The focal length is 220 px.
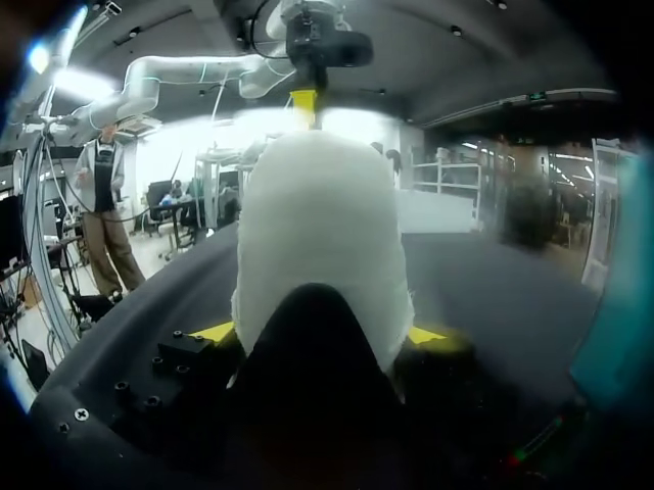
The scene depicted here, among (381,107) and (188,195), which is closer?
(188,195)

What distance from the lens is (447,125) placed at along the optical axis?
3826 millimetres

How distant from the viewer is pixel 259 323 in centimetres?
7.1

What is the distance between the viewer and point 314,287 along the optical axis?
0.217 ft

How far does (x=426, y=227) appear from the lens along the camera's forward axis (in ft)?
1.58

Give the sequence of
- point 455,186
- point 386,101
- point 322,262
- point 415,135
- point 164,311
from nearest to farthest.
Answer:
point 322,262 → point 164,311 → point 455,186 → point 386,101 → point 415,135

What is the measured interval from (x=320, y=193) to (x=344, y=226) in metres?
0.01

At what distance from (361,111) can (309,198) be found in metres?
5.39

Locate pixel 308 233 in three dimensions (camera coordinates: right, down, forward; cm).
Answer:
(-0.4, -0.4, 6.7)

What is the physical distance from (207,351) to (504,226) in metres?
4.00

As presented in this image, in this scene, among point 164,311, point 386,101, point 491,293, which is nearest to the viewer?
point 164,311

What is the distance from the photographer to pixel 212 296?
190mm

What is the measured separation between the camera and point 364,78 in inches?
137.53

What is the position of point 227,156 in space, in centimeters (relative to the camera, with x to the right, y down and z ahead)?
(-85.4, -82.6, 173.6)

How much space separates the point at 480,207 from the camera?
265.8 cm

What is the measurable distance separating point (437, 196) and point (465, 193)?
3.55 m

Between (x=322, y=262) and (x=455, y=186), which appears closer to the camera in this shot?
(x=322, y=262)

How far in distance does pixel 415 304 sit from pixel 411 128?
579.4cm

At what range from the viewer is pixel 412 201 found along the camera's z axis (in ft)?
1.49

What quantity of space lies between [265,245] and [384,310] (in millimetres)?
49

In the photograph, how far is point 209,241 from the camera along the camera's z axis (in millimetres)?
390

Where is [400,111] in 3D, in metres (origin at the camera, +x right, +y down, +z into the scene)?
(2.011, -3.391, 4.401)

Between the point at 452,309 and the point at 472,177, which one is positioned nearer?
the point at 452,309
